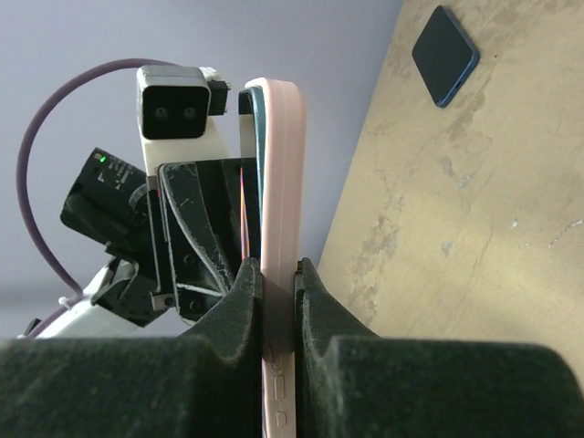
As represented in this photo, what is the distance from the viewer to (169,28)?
63.6 centimetres

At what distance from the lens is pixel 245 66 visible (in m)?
0.67

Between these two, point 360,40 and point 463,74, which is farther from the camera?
point 360,40

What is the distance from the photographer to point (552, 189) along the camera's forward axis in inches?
11.85

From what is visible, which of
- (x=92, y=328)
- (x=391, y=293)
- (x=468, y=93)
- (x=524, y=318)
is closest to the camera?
(x=524, y=318)

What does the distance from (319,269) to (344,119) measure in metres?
0.28

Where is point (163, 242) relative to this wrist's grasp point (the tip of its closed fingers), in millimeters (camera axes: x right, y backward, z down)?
(-80, -110, -2)

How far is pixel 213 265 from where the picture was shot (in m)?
0.22

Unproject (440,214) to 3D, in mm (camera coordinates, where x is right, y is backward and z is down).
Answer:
(158, -427, -4)

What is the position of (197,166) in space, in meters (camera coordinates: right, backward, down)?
(-0.060, -0.251, -0.033)

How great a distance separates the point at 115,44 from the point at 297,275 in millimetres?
649

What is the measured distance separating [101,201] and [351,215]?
434mm

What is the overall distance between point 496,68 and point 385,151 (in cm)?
21.3

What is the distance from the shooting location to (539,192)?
1.021ft

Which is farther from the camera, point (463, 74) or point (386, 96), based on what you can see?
point (386, 96)

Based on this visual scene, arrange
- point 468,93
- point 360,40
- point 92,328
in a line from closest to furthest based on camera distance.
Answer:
1. point 92,328
2. point 468,93
3. point 360,40

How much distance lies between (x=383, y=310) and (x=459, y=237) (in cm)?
15.0

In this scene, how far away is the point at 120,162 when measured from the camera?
1.023 feet

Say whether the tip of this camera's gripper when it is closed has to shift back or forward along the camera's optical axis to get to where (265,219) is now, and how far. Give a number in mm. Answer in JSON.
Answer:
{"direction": "back", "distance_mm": 31}

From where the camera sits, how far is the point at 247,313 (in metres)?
0.09

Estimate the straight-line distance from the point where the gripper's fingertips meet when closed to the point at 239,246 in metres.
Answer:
0.10

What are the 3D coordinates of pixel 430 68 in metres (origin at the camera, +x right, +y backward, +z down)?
(0.175, -0.507, -0.190)

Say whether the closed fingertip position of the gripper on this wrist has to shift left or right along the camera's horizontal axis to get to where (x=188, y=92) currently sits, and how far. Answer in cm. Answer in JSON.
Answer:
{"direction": "left", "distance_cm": 6.0}

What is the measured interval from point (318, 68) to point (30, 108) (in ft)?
1.56

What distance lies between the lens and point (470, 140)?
40.6 cm

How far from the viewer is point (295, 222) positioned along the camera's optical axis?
0.12 meters

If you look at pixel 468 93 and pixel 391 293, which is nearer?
pixel 468 93
